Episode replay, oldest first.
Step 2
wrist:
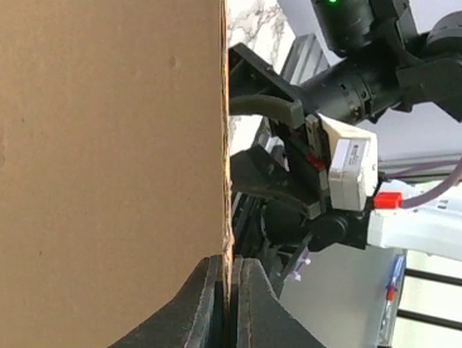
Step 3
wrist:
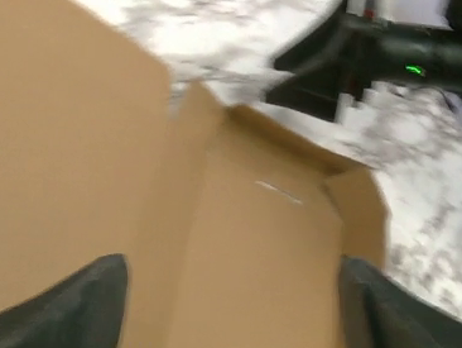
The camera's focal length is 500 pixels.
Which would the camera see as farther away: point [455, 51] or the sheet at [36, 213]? point [455, 51]
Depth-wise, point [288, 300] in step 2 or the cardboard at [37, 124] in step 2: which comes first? the cardboard at [37, 124] in step 2
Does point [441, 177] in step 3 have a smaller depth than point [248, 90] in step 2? no
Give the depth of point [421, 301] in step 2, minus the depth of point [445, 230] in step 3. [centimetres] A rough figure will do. 101 centimeters
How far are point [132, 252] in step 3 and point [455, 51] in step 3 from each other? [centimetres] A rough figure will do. 34 centimeters
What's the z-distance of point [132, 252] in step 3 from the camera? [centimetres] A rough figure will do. 42 centimeters
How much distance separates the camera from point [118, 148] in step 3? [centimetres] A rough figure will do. 42 centimeters
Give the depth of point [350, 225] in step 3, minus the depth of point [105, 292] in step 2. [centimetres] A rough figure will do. 38 centimeters
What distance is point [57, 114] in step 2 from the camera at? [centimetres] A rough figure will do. 18 centimeters
